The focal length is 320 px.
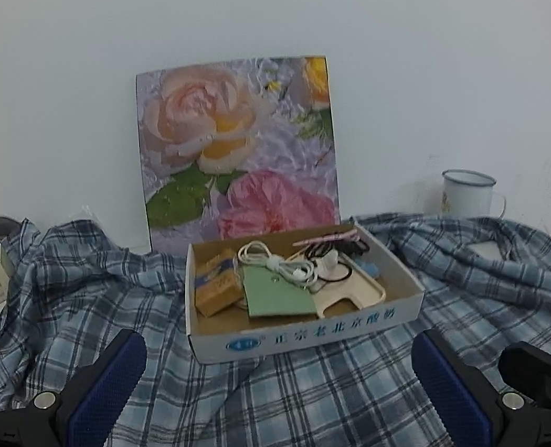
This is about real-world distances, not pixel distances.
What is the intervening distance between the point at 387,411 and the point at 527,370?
0.17 meters

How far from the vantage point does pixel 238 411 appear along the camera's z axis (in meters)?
0.23

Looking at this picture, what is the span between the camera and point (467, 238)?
453 millimetres

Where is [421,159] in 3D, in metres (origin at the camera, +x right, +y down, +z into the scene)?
(0.285, -0.129, 0.581)

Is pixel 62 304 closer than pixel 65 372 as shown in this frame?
No

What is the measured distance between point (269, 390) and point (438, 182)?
54.7 centimetres

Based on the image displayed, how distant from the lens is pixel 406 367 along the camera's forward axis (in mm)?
257

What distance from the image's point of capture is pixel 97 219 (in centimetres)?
50.1

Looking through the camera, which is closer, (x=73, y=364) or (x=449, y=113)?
(x=73, y=364)

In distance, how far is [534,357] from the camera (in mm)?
72

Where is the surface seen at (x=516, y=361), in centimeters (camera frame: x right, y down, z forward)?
(8.1, 4.6, 7.9)

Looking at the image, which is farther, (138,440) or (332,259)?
(332,259)

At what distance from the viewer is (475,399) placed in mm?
60

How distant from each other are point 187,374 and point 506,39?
87.2 centimetres

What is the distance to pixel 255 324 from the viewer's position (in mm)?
328

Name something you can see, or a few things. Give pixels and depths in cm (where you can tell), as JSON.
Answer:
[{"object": "open cardboard tray", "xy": [307, 336], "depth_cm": 28.3}, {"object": "plaid cloth", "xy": [281, 409], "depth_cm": 23.0}, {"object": "green card", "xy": [275, 299], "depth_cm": 32.7}, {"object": "enamel mug", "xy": [469, 194], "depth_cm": 47.4}, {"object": "white cable", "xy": [275, 268]}]

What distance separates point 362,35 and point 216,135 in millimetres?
307

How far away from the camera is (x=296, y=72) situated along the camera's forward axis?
455 millimetres
